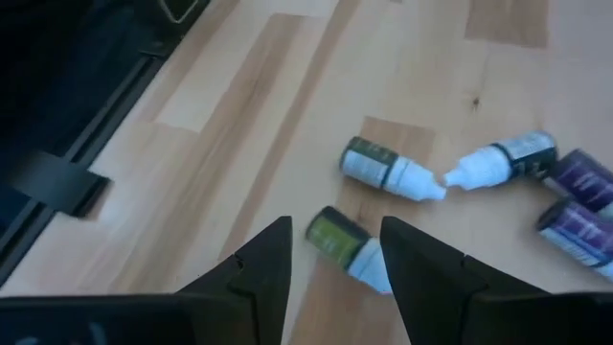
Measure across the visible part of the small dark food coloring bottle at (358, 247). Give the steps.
Actual size ≈ 1.8 cm
Edges: (343, 269), (368, 233)
Size in pixels = sqrt((368 - 343)^2 + (269 - 233)^2) = 44 px
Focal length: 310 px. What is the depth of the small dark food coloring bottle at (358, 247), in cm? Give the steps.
Distance from the camera = focal length * actual size / size in pixels = 310 * 1.8 / 44 = 12.7 cm
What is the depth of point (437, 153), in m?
0.16
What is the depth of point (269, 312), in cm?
7.3
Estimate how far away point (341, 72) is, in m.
0.19
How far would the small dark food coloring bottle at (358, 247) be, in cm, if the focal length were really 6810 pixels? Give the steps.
Distance from the camera = focal length * actual size / size in pixels = 6810 * 1.8 / 44 = 278.6 cm
